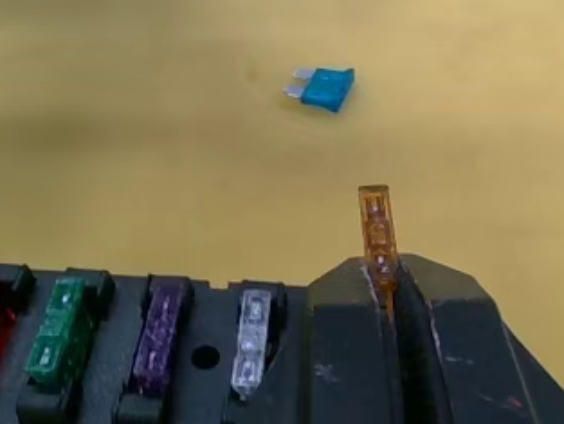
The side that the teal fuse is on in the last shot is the left.
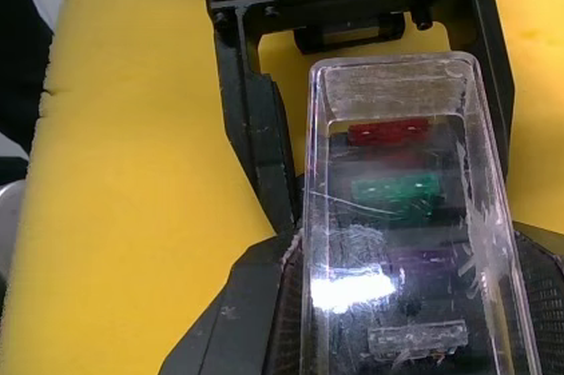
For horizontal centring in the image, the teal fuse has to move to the left.
